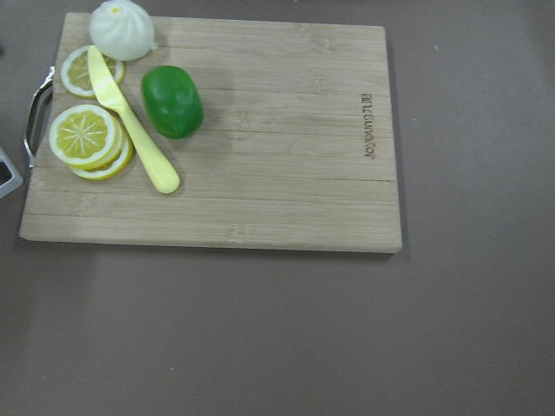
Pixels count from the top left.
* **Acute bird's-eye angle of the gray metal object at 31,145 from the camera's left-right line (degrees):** 89°
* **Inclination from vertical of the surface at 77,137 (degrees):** 88°
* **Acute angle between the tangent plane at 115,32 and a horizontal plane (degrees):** 40°
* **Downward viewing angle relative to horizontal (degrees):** 73°
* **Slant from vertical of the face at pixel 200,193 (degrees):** 89°
